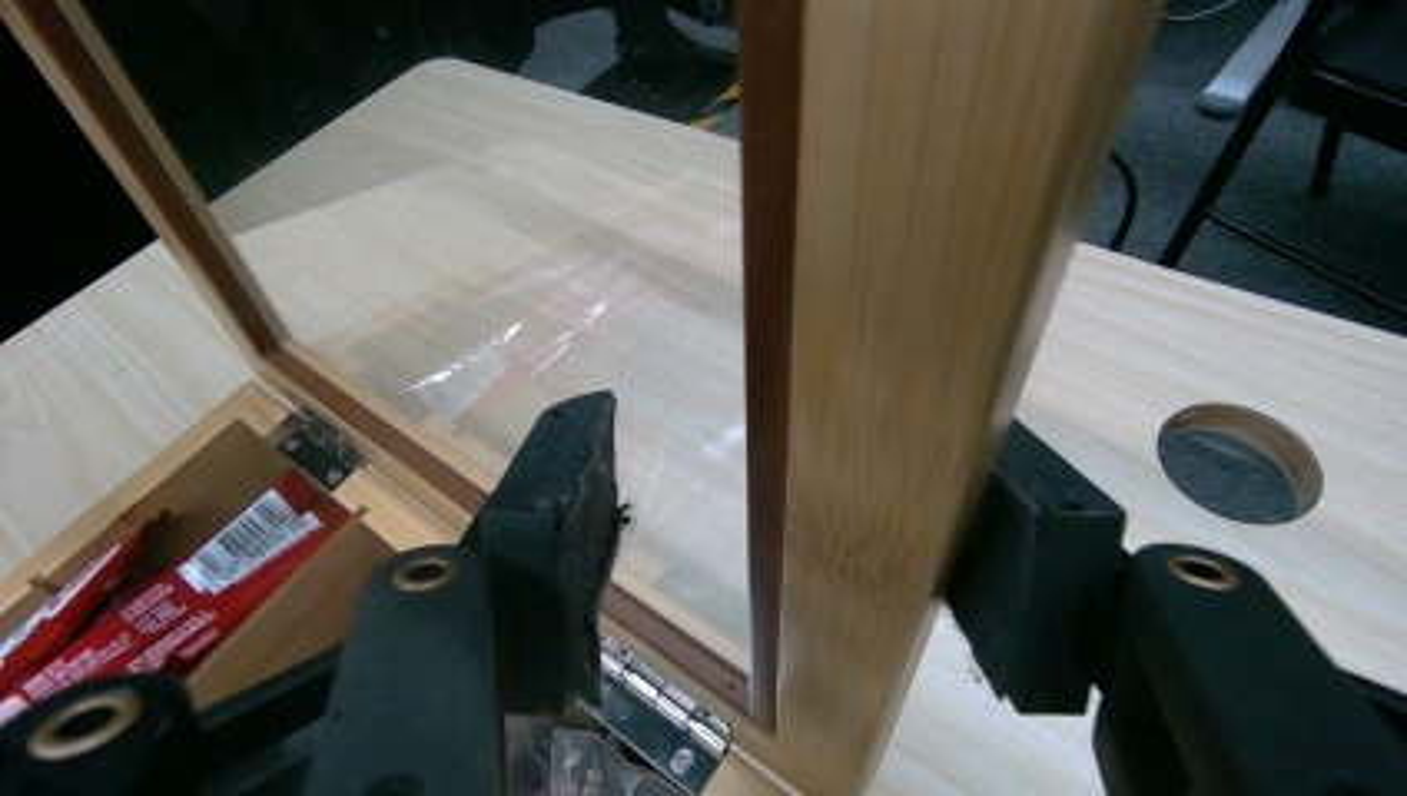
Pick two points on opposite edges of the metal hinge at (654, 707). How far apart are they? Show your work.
Physical size ~ 1.6 cm
Opposite edges: (628, 744), (673, 683)
Apparent size = sqrt((673 - 628)**2 + (744 - 683)**2) = 76 px
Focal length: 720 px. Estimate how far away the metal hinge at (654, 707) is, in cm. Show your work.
Depth = focal length * physical size / apparent size = 720 * 1.6 / 76 = 15.2 cm
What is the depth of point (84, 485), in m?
0.33
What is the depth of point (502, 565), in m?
0.07
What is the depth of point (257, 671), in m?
0.20
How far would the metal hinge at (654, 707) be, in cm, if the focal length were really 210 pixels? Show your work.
Depth = focal length * physical size / apparent size = 210 * 1.6 / 76 = 4.4 cm
